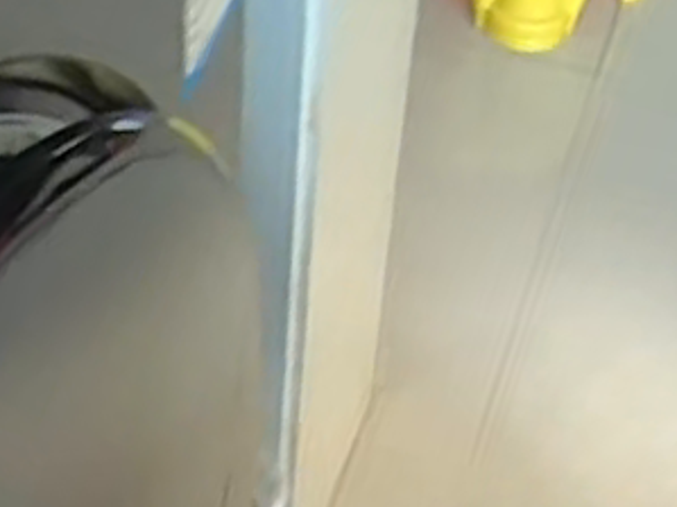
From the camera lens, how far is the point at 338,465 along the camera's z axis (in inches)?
45.12

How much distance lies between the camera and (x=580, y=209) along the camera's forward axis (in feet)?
5.797

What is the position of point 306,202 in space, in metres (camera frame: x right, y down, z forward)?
(-0.017, -0.028, 0.783)

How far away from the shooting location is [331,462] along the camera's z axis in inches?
45.10

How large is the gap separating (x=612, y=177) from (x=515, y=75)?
0.633 ft

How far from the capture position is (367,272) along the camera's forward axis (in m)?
1.081

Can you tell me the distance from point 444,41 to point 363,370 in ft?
2.200

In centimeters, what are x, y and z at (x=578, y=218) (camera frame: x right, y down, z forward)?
(29.3, -4.3, 176.5)

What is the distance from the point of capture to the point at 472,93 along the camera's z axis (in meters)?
1.694

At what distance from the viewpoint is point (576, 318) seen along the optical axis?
4.690ft

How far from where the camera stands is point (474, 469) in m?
1.139

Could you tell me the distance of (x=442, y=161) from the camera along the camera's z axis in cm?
169.1

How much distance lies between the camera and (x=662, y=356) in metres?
1.432

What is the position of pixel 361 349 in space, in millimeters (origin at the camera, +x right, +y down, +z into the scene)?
(17, 75, 1109)
